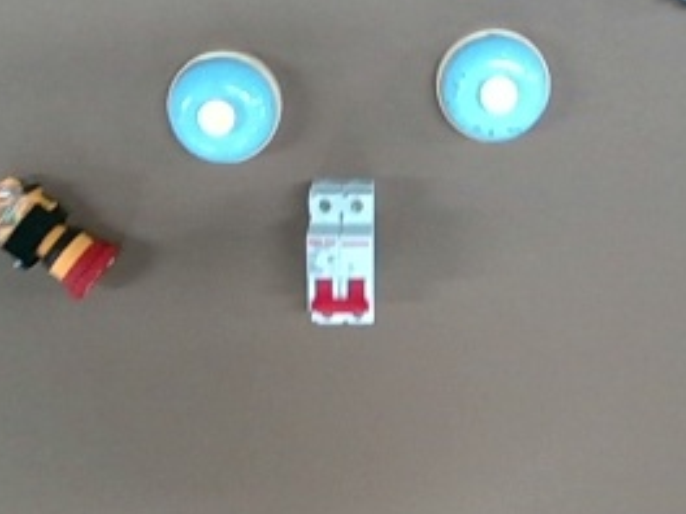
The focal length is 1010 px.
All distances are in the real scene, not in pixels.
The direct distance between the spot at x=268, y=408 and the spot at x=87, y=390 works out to 11 cm.
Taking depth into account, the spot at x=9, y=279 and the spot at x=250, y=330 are 15 cm apart.
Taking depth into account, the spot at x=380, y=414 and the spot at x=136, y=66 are 26 cm apart.
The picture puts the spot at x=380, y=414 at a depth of 65 cm.
